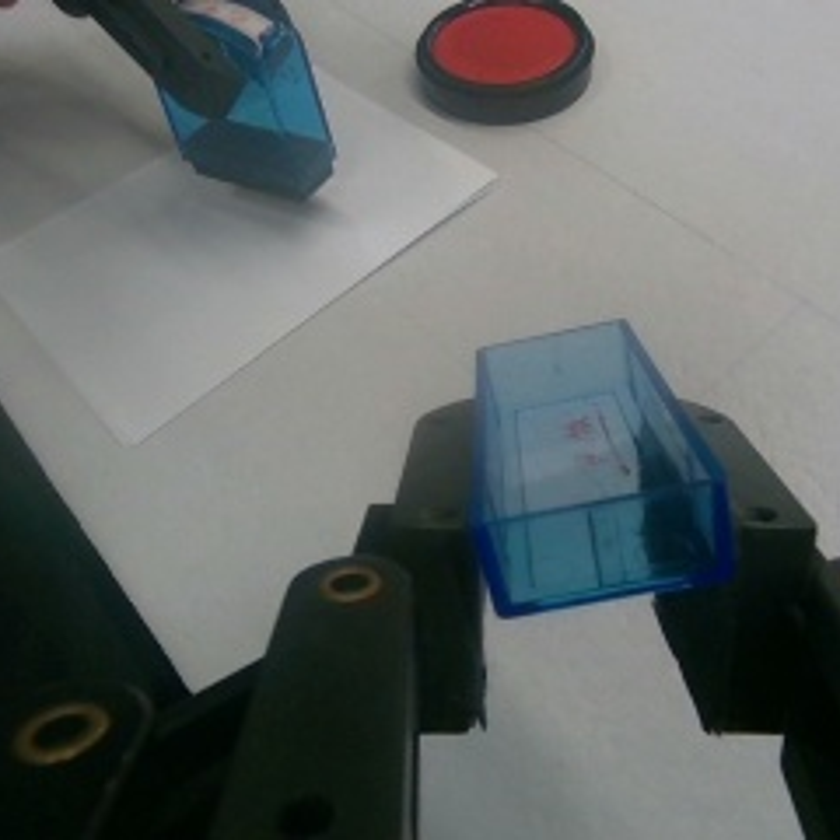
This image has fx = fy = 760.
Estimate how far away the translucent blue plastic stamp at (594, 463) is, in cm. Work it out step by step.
True span ≈ 2.5 cm
Opposite edges: (474, 483), (705, 445)
Apparent span = √((705 − 474)² + (483 − 445)²) = 234 px
Distance = focal length × true span ÷ apparent span = 760 × 2.5 ÷ 234 = 8.1 cm
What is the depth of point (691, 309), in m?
0.23
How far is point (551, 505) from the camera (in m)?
0.08
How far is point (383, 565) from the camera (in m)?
0.07
